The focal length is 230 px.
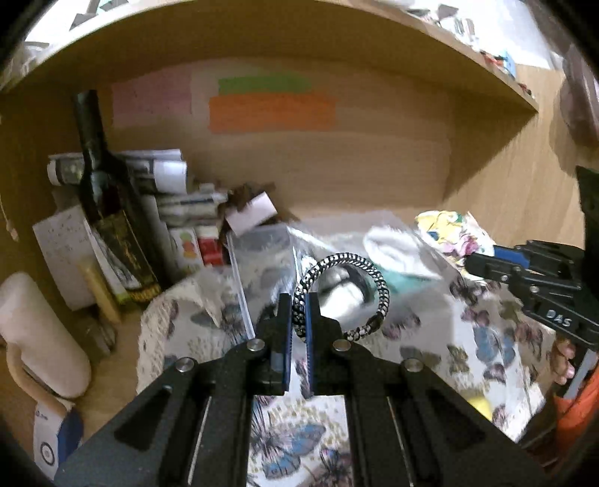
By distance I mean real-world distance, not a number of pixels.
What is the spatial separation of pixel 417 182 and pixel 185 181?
1.519 ft

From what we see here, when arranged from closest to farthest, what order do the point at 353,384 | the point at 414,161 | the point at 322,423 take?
the point at 353,384 → the point at 322,423 → the point at 414,161

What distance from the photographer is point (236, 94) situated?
29.6 centimetres

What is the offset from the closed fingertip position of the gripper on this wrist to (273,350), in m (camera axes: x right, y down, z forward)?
(-0.010, 0.005, -0.051)

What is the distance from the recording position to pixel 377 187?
0.45m

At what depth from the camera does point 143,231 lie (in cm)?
21.4

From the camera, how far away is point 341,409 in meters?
0.18

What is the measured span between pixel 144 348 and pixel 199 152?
0.30m

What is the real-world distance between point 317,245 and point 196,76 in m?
0.32

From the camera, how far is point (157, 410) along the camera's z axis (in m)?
0.05

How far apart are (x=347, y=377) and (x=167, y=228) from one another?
26.8 cm

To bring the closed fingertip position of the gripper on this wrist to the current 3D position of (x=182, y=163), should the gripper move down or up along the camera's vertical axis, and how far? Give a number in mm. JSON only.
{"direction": "up", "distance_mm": 125}

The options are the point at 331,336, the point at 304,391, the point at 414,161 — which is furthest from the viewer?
the point at 414,161

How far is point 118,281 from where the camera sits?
9.34 inches

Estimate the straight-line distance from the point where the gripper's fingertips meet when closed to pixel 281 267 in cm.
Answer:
21.8

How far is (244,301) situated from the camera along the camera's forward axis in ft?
0.66

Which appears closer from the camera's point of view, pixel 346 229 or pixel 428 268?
pixel 428 268

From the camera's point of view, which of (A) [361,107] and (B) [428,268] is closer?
(B) [428,268]

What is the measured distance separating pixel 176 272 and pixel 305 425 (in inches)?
10.16

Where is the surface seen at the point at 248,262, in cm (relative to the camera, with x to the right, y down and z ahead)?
(-7.6, 2.9, 33.4)

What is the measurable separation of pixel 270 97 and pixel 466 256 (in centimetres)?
34.2

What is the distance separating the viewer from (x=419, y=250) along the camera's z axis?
0.26m

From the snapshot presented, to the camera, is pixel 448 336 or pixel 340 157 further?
pixel 340 157

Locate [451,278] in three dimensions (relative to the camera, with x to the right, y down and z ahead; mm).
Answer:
(193, 46, 245)

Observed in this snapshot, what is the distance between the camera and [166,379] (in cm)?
5.6

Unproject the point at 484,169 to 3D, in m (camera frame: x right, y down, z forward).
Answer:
(0.393, -0.155, 0.353)

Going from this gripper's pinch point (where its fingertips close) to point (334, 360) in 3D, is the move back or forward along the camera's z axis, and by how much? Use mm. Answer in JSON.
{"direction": "back", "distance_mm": 57}
